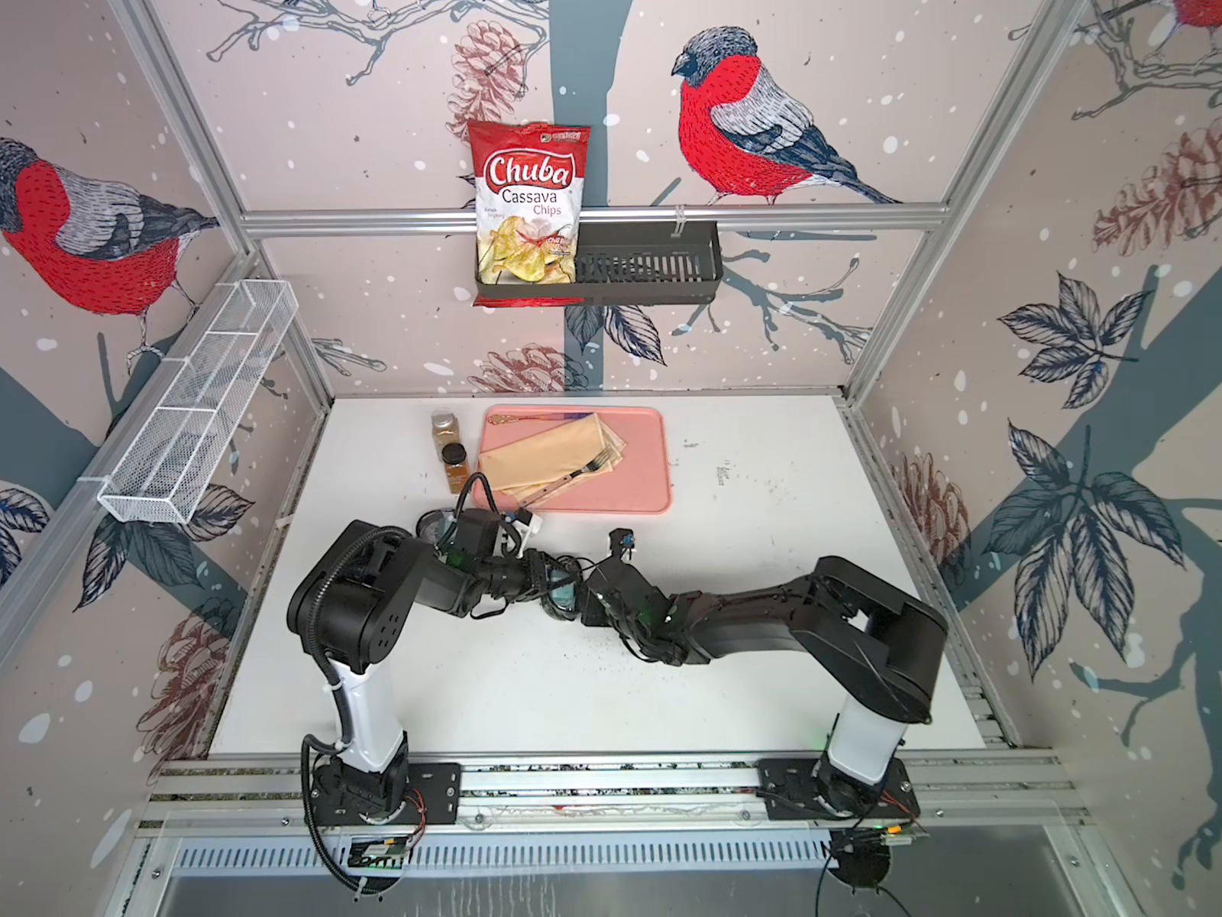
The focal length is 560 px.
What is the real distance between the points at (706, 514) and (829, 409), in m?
0.416
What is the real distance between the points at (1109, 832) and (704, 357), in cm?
93.9
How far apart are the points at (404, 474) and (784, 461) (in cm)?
75.9
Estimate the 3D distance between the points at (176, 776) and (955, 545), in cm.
127.0
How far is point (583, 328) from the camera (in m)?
1.156
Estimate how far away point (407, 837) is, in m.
0.720
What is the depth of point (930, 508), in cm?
102.6
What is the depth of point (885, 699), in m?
0.472
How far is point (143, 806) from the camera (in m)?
0.743
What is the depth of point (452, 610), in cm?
72.0
